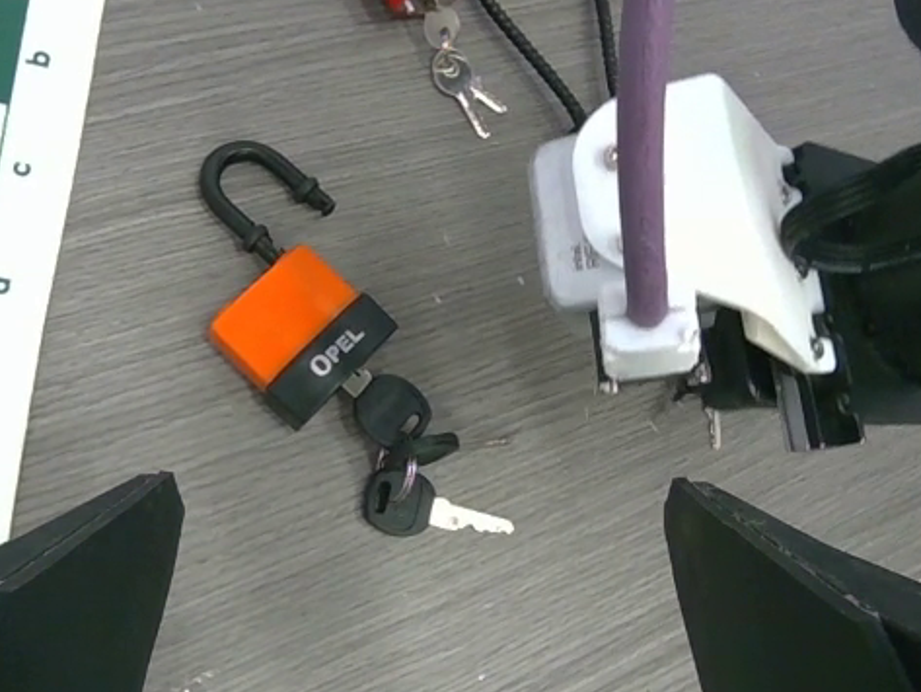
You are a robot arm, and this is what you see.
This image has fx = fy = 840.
Which has less clearance from the photo's top edge, the small silver key at (450, 517) or the black-headed key at (392, 408)?
=> the black-headed key
Plotting raw top-origin pixel (x, y) centers on a standard y-up chart, which point sits nearer the chart's top, the black-headed key at (392, 408) or the small silver key at (450, 517)?
=> the small silver key
